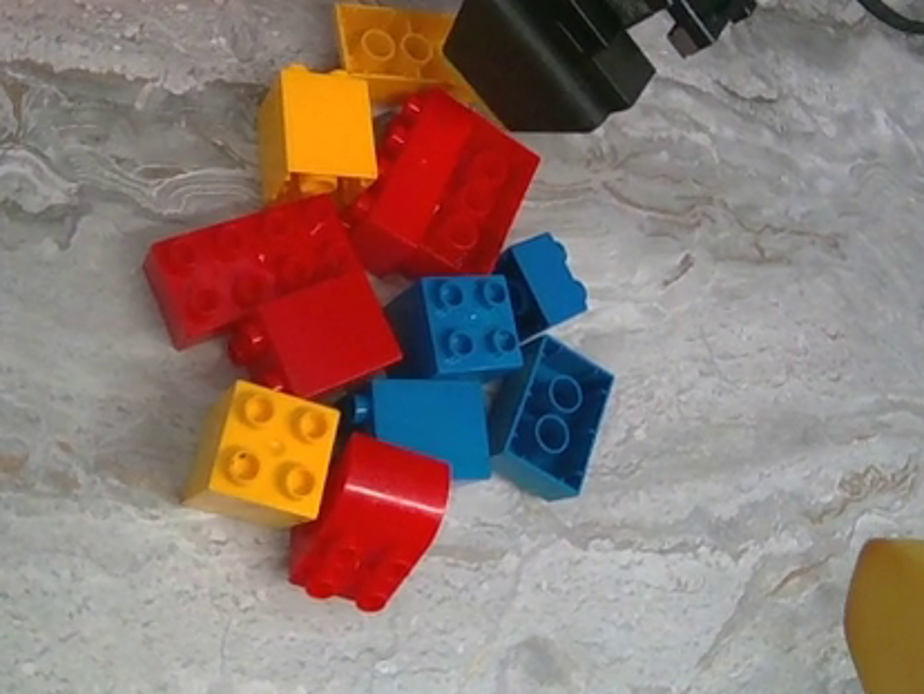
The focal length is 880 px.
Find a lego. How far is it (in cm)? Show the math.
Location: (382, 342)
Edge pixels: (245, 370), (383, 311)
Apparent size = √((383 - 245)² + (370 - 311)²) = 150 px
Real size ≈ 4.7 cm
Depth = focal length × real size / apparent size = 880 × 4.7 / 150 = 27.6 cm
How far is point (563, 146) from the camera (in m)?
0.377
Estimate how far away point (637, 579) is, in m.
0.318
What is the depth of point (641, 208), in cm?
38.3
